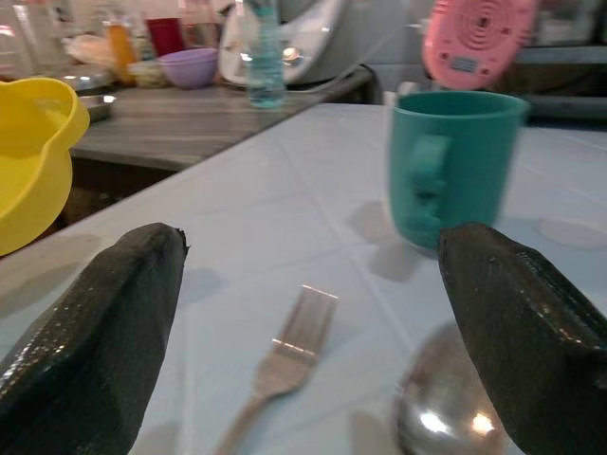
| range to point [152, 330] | 0.08 metres |
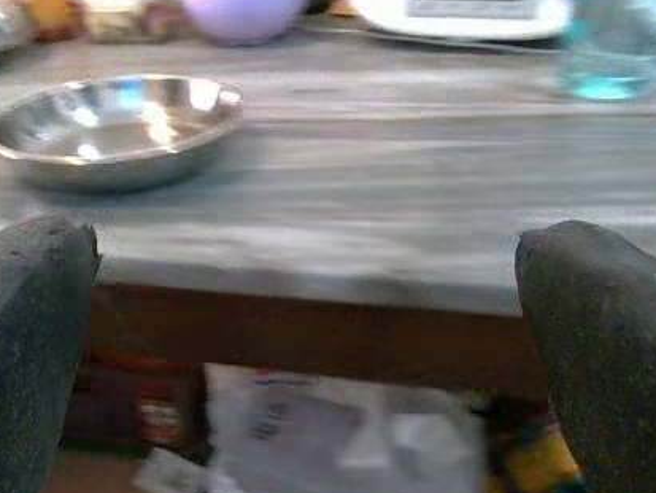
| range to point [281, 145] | 0.42 metres |
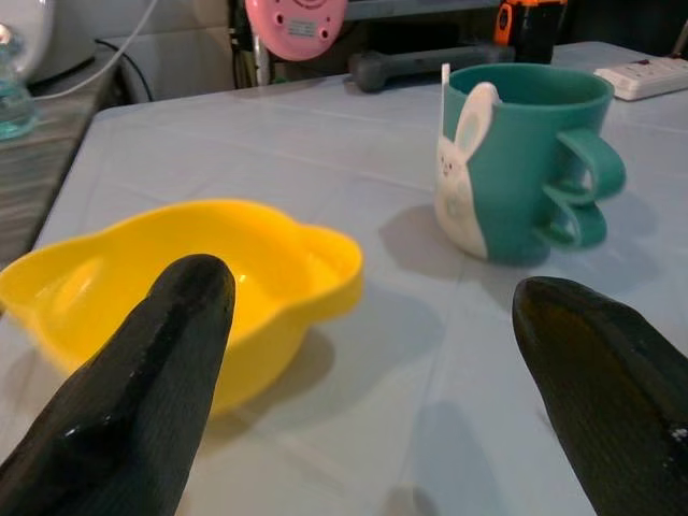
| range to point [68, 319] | 0.18 metres |
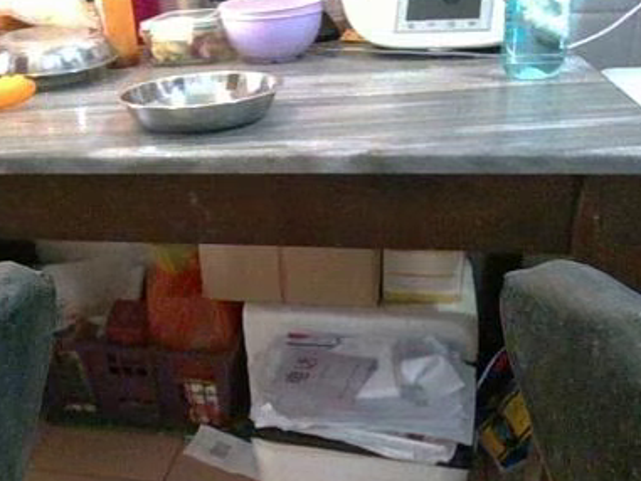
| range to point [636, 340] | 0.07 metres |
